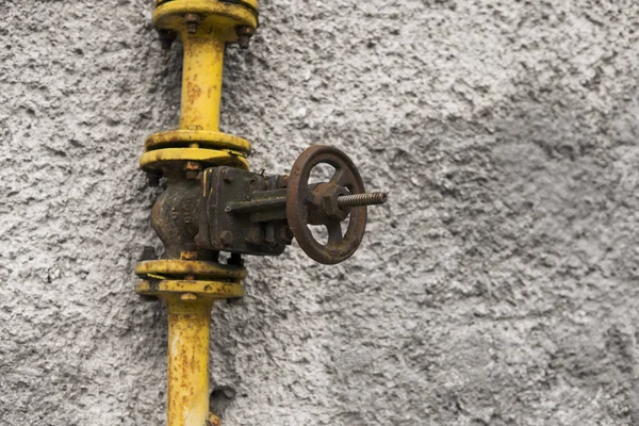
Guess the length of the vertical pipe at (201, 81). In centimeters, please.
Probably 15 centimetres.
Measure the upper pipe flange at (194, 149) for me, longest side. In centimeters, please.
close to 15 centimetres
will need to grip the vertical pipe at (201, 81), how wide is it
In centimeters, please.
6 centimetres or so.
From end to end, how long is the handwheel rim at (304, 200)? In centimeters, please.
16 centimetres, roughly.
What size is the lower pipe flange at (190, 280) along its longest edge? In centimeters, please.
It's 15 centimetres long.
Report the depth value at the rusty valve at (266, 209). In centimeters, please.
Around 177 centimetres.
How far is the rusty valve at (266, 209) to the upper pipe flange at (194, 149)? In centimeters, please.
It's about 15 centimetres.
